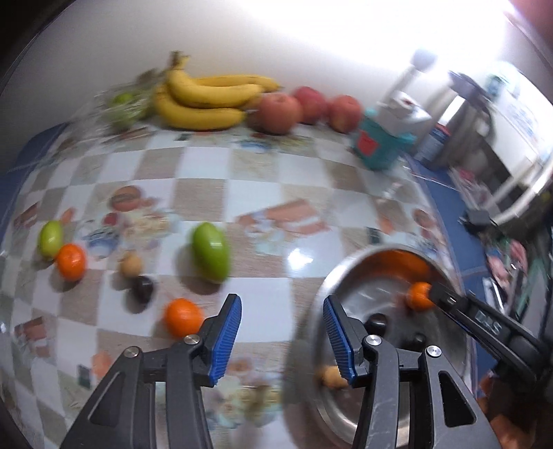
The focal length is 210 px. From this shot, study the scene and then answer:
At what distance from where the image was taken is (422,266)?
0.223 metres

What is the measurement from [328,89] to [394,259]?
0.374 meters

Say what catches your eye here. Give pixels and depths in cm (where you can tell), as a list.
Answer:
- green mango [211,251]: 17.2 cm
- small green fruit [51,238]
- dark fruit [142,288]: 15.5 cm
- tan fruit [131,265]: 16.0 cm

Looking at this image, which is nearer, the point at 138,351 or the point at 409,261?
the point at 138,351

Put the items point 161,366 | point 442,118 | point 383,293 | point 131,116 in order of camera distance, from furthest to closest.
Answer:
point 442,118
point 131,116
point 383,293
point 161,366

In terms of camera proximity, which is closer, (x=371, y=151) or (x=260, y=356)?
(x=260, y=356)

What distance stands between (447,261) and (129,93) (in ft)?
2.265

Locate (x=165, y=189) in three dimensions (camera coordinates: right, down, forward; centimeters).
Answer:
(-14.0, -6.6, 22.6)

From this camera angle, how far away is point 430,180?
382mm

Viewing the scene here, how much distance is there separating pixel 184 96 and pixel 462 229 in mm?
582

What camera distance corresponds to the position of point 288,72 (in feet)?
1.065

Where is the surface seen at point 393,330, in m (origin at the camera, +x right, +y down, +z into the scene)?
(0.130, 0.100, 0.203)

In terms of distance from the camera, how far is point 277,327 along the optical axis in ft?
0.607

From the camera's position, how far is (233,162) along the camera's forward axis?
0.872ft

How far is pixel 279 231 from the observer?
0.232m

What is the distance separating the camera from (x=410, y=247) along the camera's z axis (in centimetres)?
22.1

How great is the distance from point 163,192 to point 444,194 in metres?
0.544

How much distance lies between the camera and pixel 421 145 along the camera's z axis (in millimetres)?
384
